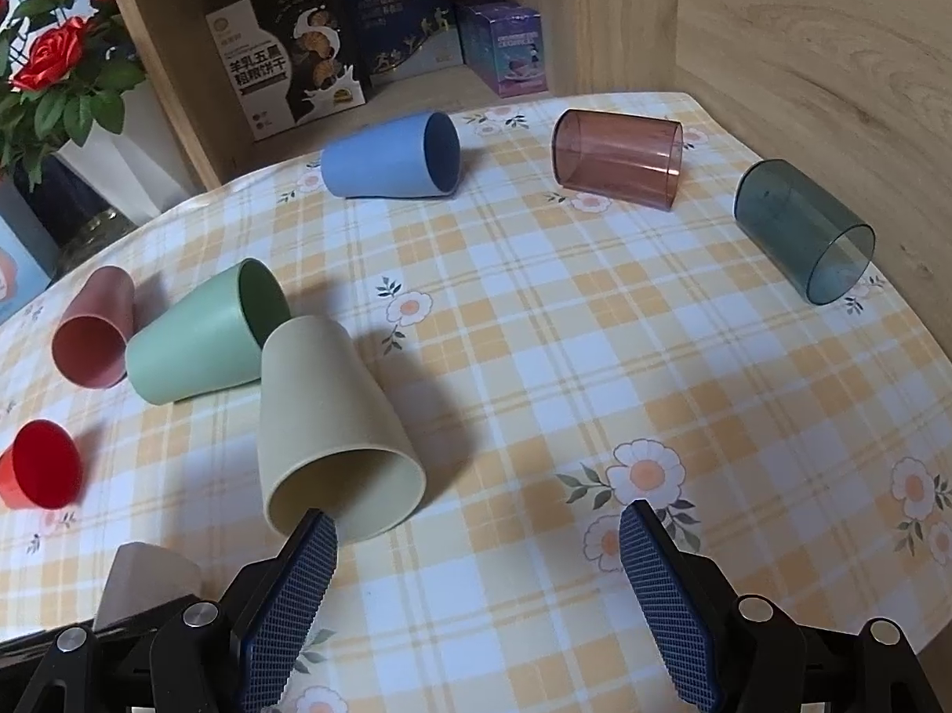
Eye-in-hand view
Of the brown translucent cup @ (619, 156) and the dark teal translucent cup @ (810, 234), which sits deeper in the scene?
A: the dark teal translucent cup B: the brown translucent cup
B

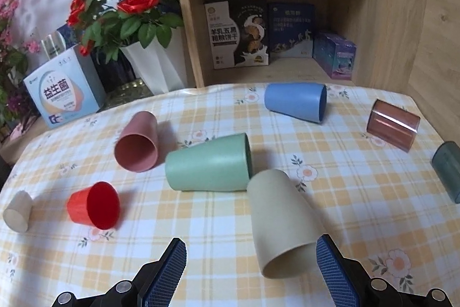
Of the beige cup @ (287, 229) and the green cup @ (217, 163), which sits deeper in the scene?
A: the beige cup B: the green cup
B

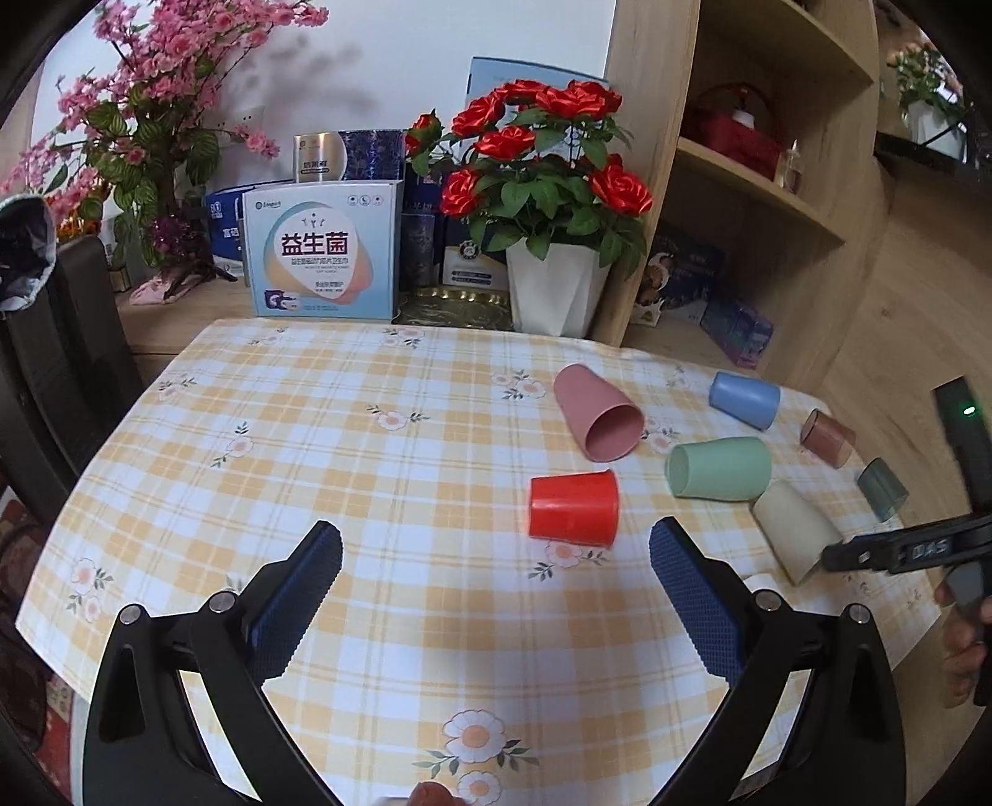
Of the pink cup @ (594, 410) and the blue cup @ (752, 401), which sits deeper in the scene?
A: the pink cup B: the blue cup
B

